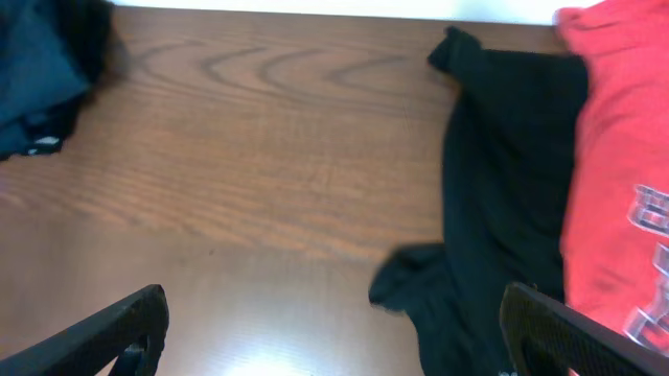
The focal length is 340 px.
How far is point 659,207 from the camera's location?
352 mm

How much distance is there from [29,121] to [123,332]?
20.06 inches

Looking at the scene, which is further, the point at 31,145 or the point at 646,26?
the point at 31,145

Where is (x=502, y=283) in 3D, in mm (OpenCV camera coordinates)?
(182, 103, 359)

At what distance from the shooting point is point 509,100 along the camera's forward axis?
1.354ft

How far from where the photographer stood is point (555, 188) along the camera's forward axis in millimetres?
381

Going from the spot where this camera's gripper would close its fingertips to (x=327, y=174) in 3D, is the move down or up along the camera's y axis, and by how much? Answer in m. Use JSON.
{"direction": "up", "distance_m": 0.050}

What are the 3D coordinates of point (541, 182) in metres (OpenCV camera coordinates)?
(0.241, -0.005, 0.385)

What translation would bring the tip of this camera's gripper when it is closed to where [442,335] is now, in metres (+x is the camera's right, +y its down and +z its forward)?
(0.119, 0.124, 0.264)

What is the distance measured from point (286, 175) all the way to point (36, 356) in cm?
38.3

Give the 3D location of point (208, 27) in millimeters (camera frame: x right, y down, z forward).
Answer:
(-190, -246, 522)

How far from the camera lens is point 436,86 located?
44.8 centimetres

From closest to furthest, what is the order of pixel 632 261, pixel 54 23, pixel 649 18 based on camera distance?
pixel 632 261 < pixel 649 18 < pixel 54 23

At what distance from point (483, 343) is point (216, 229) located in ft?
1.092

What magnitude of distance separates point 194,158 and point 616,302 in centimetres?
51.4

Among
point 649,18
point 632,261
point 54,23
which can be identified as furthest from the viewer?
point 54,23

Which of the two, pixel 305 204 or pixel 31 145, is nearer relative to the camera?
pixel 305 204

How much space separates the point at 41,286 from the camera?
444mm

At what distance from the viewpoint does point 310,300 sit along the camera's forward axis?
0.396 meters

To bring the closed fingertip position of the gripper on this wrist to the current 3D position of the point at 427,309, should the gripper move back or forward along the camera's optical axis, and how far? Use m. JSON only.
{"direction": "forward", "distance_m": 0.273}

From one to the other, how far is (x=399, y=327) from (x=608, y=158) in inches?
11.83

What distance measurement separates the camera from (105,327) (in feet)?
0.238

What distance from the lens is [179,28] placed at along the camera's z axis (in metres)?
0.529

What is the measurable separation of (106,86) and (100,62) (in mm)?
46

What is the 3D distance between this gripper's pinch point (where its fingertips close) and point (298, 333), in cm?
32.5

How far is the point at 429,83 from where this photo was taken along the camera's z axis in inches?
17.76

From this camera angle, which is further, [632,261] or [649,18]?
[649,18]
